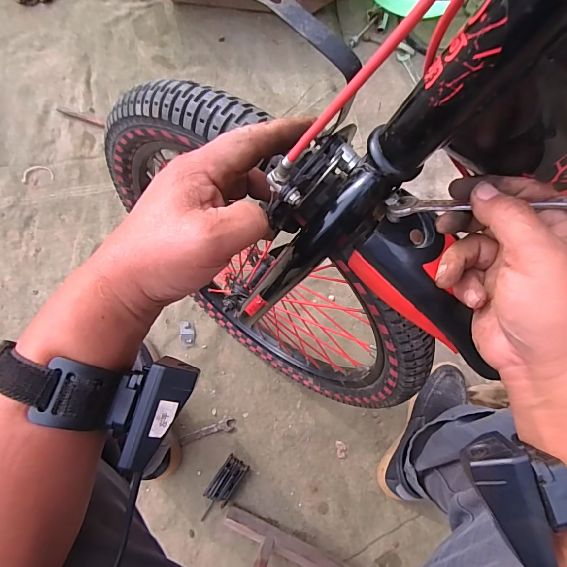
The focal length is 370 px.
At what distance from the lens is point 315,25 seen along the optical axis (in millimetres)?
208

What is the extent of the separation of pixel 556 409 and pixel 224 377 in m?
0.61

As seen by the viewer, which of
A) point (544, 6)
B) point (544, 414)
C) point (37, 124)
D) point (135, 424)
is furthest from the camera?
point (37, 124)

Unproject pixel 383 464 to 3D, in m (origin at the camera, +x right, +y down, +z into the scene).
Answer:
(0.188, 0.343, 0.677)

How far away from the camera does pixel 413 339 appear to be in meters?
0.34

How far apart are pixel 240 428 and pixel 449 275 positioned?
1.921 ft

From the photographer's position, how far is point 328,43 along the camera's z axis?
0.680ft

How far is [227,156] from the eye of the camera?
231mm

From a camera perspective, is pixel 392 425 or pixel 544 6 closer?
pixel 544 6

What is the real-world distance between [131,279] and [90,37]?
2.869ft

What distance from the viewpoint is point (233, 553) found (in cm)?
66.4

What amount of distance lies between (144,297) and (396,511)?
68.7 centimetres

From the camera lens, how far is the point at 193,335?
74.2 centimetres

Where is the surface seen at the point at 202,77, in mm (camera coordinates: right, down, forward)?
(-177, -448, 848)

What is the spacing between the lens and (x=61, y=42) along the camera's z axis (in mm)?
835

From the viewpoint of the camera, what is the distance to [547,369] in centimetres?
19.4

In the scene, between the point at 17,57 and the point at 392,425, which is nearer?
the point at 392,425

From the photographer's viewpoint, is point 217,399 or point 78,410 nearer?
point 78,410

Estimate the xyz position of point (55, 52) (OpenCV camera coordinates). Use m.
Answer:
(-0.480, -0.483, 0.833)

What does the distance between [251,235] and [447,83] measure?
0.12 m

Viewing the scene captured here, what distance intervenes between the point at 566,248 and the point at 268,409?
61.6cm

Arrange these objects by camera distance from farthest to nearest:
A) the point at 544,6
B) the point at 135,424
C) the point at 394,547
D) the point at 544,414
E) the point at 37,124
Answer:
the point at 37,124, the point at 394,547, the point at 135,424, the point at 544,414, the point at 544,6

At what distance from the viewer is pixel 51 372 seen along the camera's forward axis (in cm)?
20.6
